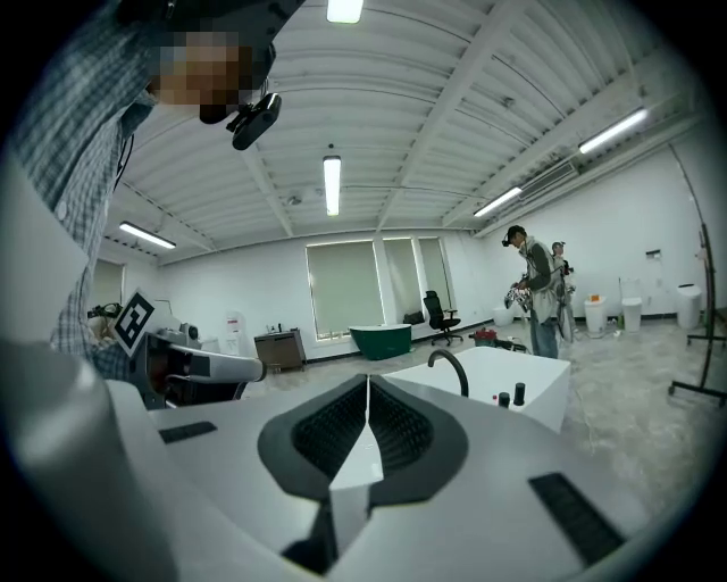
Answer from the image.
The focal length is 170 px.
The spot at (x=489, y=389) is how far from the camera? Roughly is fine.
1.02 meters
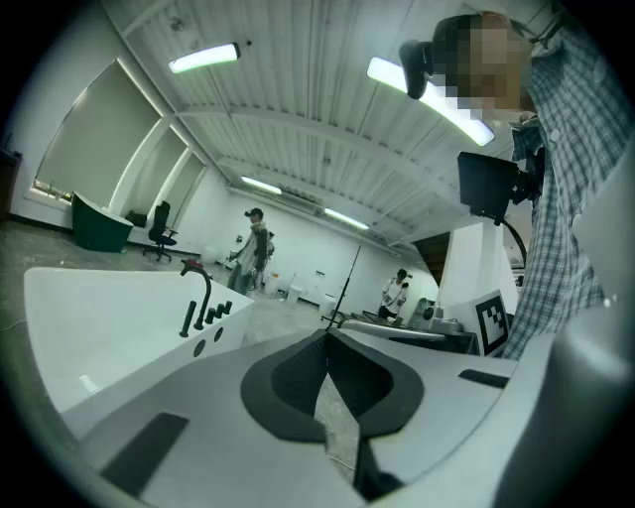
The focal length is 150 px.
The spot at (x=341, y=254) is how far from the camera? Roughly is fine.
4.99 meters
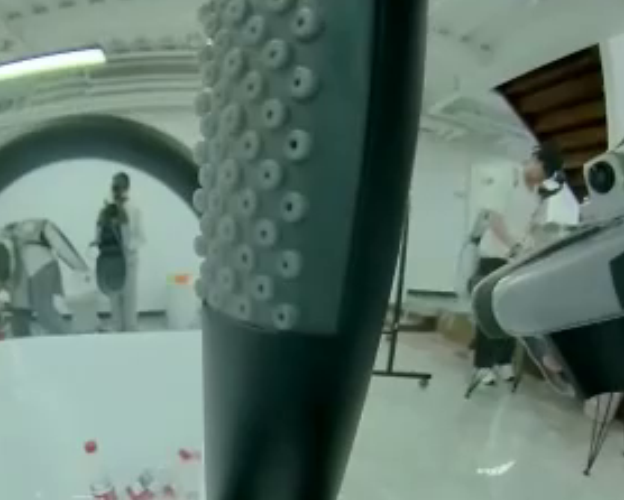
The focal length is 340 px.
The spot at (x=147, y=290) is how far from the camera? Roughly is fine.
4.00 meters
